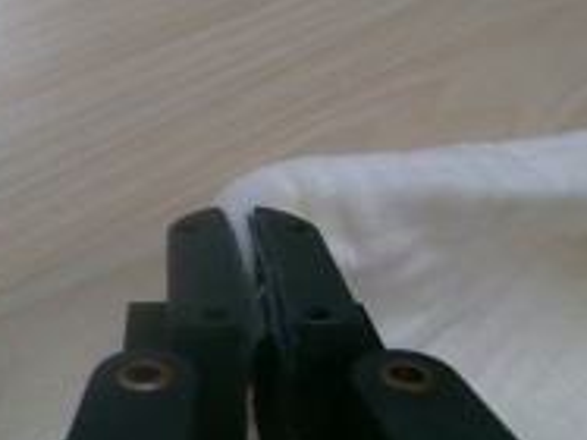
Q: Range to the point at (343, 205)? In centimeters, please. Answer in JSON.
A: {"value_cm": 18.0}
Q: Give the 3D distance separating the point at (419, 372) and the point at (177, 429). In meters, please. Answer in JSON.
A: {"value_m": 0.027}
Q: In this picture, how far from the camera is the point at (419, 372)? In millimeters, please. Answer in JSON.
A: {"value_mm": 76}
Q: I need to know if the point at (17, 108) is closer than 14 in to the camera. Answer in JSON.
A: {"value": true}
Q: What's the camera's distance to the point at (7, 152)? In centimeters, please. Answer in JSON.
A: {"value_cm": 16.8}
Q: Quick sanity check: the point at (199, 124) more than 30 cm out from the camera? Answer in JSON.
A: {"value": false}
